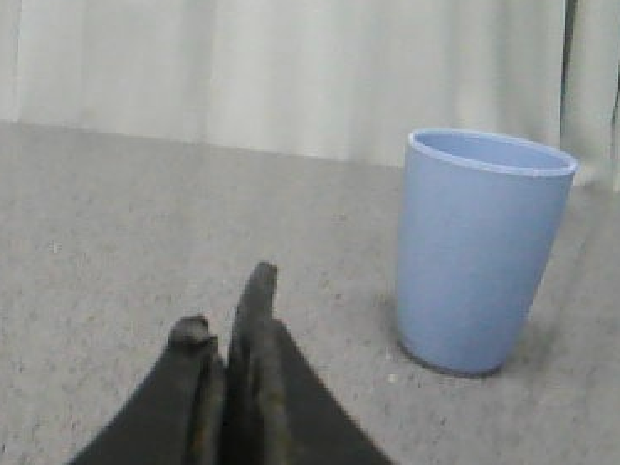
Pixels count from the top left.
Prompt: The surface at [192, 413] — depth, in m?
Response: 0.09 m

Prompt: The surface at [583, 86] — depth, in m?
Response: 0.80 m

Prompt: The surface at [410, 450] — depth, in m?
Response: 0.35 m

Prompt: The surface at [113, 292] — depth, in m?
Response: 0.44 m

